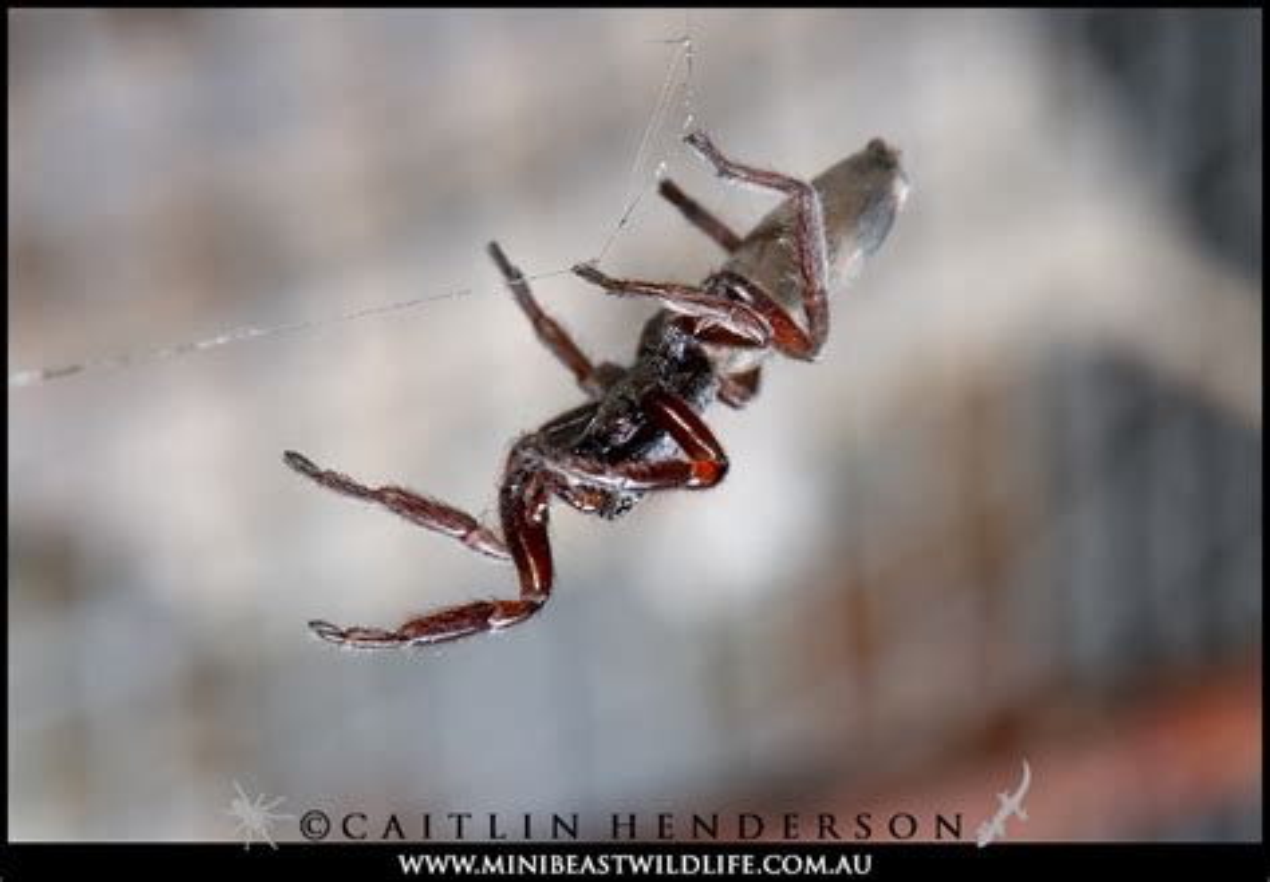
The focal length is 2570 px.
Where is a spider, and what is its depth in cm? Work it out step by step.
Pixel: (660, 379)
Opposite edges: (360, 647), (896, 154)
Apparent span = sqrt((896 - 360)**2 + (647 - 154)**2) = 728 px
Real span ~ 1.9 cm
Depth = focal length * real span / apparent span = 2570 * 1.9 / 728 = 6.7 cm
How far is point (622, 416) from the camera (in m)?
0.067
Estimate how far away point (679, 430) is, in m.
0.067
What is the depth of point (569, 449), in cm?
6.6
